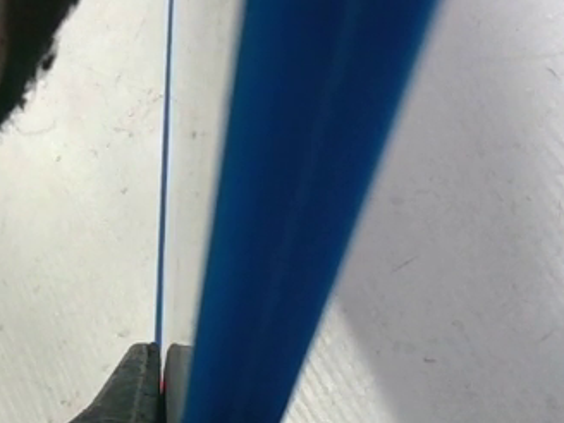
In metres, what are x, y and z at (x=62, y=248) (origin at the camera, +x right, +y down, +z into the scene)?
(-0.101, 0.017, 0.332)

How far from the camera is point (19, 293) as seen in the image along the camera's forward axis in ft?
1.102

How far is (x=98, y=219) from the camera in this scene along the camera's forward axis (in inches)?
12.93

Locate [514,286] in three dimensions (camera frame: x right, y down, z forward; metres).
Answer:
(0.080, 0.027, 0.271)

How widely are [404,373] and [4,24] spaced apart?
9.66 inches

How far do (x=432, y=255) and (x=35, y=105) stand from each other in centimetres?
19.7

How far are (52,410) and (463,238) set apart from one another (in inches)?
7.47

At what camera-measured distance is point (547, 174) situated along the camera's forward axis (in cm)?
27.4

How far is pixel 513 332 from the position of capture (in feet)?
0.881

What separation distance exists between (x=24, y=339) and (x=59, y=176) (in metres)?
0.078

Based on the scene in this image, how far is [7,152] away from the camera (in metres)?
0.350

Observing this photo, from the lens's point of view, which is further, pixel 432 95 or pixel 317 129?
pixel 432 95

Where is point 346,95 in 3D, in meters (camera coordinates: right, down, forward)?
(0.003, -0.007, 0.044)

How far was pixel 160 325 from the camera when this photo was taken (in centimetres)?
31.3

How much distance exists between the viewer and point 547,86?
279 mm

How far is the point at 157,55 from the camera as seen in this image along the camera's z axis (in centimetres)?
33.3

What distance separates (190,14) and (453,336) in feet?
0.575

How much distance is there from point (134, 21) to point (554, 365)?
224mm

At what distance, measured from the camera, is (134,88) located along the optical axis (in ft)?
1.093
